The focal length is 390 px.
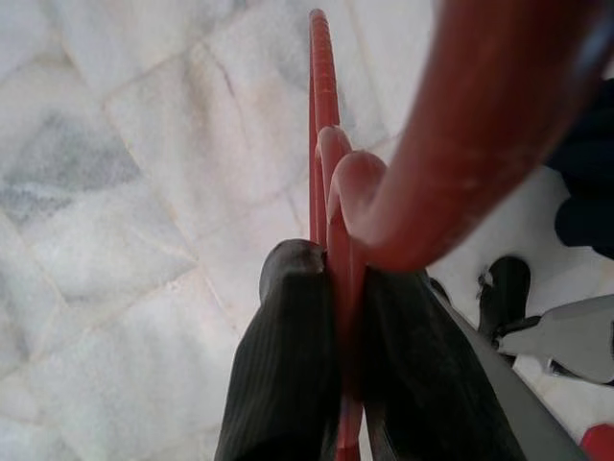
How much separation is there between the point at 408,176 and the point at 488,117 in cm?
2.1

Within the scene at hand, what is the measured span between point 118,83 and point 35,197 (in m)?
0.25

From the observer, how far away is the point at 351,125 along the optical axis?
640 millimetres

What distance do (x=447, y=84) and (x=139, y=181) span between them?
671mm

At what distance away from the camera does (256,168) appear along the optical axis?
0.65 m

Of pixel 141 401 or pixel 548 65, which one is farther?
pixel 141 401

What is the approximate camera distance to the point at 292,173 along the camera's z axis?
0.65 m

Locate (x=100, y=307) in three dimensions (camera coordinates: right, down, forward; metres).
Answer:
(-0.382, 0.140, 0.706)

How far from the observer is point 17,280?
711mm

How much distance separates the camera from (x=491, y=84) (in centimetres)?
6.9

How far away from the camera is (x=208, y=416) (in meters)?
0.73

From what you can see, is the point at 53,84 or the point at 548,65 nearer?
the point at 548,65

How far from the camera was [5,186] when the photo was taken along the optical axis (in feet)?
2.24

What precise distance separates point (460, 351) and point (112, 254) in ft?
2.38

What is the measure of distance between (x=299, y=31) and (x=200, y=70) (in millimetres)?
172

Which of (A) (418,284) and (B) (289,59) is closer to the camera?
(A) (418,284)

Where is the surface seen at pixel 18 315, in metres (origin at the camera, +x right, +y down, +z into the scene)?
(-0.539, 0.157, 0.720)

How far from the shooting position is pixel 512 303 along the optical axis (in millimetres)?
634

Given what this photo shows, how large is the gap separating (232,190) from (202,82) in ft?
0.60

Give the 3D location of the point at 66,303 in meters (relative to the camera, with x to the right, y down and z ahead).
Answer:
(-0.446, 0.134, 0.712)

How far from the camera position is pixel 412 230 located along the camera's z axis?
3.29 inches
